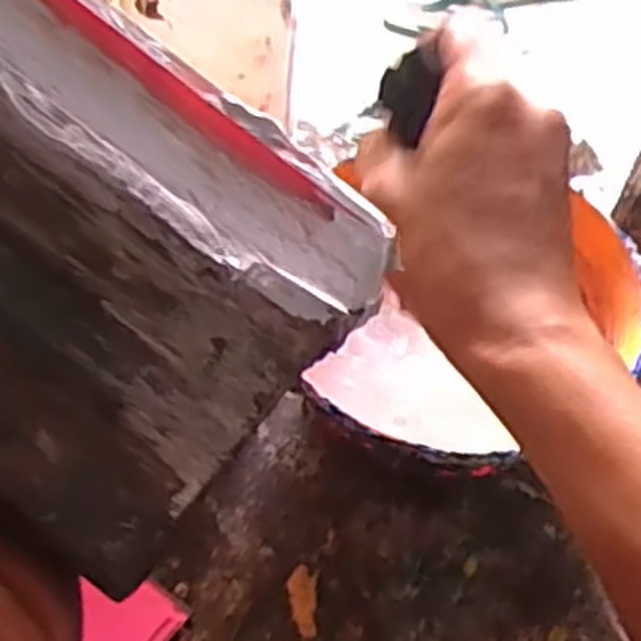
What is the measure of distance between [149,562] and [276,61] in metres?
0.255

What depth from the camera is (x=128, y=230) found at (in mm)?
214

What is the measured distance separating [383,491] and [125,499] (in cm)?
23.2

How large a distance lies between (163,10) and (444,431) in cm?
21.9

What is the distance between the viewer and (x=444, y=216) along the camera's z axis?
0.308 m

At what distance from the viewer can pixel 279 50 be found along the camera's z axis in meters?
0.406

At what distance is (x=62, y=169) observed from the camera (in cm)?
21.4

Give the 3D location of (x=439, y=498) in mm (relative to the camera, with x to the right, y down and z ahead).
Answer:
(56, 84, 440)

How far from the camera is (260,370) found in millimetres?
212

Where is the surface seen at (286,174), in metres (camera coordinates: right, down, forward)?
(-0.008, -0.034, 0.219)

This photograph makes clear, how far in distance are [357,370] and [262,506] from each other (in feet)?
0.258

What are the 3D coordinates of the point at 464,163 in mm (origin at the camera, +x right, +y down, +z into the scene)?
(47, -51, 309)

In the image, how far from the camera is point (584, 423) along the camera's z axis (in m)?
0.265

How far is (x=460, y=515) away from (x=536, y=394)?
173 mm

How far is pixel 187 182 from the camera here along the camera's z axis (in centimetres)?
22.0

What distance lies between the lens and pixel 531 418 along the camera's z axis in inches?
11.15

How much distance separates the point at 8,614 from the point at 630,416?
0.566 ft

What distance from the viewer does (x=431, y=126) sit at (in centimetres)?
32.0
